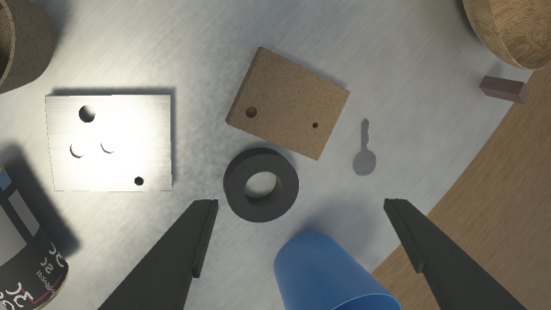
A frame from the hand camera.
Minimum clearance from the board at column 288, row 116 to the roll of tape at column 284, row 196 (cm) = 0.8
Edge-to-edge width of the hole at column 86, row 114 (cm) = 1.4
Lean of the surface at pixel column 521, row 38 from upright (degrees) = 37
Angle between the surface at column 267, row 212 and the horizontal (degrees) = 0
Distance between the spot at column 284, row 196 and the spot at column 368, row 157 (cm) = 9.2
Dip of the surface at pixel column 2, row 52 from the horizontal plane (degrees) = 0
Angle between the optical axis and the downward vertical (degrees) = 24
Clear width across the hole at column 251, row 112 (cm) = 0.9
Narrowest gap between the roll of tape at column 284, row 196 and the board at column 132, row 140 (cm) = 4.3
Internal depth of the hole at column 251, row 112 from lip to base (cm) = 0.9
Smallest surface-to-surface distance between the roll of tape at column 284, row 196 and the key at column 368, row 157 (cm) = 6.0
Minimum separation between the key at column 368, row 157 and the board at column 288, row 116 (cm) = 3.1
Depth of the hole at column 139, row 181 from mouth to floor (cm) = 1.3
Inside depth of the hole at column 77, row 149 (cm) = 0.4
